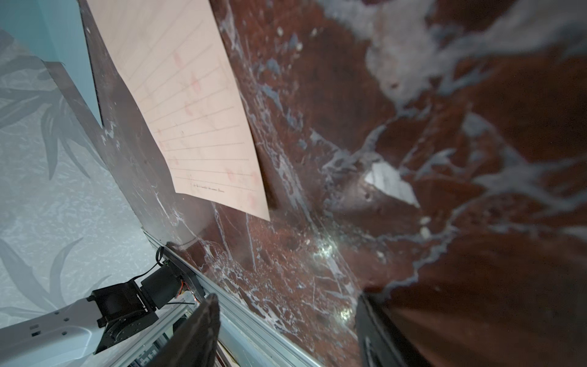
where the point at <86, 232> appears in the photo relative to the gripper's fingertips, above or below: Above.
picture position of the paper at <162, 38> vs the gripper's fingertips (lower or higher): Higher.
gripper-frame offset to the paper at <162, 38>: 68 millimeters left / 104 millimeters up / 68 millimeters forward.
